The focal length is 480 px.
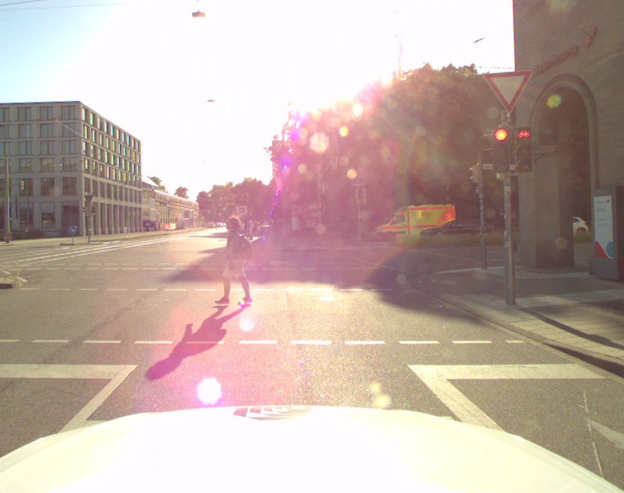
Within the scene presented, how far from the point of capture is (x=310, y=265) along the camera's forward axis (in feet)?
57.8

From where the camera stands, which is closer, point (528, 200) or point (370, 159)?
point (528, 200)

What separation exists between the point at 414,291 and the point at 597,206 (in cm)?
428

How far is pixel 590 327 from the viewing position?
7145 millimetres

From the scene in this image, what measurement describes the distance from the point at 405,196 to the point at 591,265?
106 ft

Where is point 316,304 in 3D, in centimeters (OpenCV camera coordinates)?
(1, 109, 945)

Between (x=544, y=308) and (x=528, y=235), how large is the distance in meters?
6.76

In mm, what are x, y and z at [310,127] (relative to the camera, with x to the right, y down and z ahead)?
(-511, -12856, 52330)

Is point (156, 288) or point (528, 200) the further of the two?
point (528, 200)

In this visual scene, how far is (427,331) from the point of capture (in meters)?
7.24

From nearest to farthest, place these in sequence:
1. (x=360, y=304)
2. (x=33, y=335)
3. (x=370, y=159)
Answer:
(x=33, y=335)
(x=360, y=304)
(x=370, y=159)

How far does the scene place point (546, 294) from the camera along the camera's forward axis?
983 cm

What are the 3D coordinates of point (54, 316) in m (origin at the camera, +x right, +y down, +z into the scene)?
(-4.42, 1.19, 7.92)

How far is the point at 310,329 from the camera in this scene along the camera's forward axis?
7456 mm

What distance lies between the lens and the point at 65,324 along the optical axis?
730 cm

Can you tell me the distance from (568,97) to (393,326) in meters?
9.81

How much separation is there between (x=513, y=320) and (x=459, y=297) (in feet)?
8.27

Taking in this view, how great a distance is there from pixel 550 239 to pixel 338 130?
34.1m

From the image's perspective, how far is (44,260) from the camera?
20857 millimetres

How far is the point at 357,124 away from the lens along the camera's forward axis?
4416cm

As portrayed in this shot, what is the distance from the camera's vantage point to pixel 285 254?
74.2 ft

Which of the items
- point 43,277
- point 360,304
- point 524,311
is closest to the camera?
point 524,311

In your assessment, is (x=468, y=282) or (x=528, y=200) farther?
(x=528, y=200)
